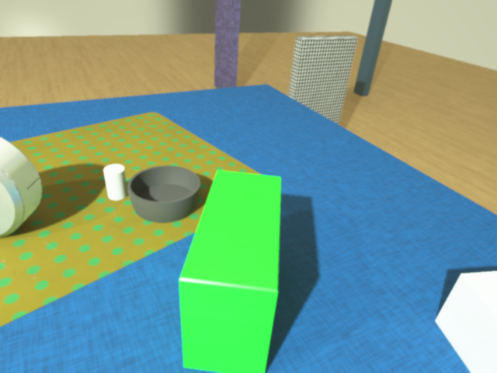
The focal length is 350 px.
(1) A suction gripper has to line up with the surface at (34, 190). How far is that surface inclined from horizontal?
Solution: 85 deg.
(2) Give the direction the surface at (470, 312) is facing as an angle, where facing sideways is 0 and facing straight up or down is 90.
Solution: 0 deg.
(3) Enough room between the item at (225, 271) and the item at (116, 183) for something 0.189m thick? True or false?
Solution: False.
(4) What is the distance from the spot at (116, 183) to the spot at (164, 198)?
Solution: 0.046m.
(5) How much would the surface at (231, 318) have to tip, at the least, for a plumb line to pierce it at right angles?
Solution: 90 deg.
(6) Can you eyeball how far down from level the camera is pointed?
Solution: 32 deg.
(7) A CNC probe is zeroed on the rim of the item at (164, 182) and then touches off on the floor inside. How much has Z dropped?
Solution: 0.019m.
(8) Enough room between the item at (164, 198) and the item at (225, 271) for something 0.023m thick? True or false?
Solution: True.
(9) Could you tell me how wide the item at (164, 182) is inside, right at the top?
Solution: 0.061m.
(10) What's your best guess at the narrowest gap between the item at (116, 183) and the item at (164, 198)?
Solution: 0.008m.
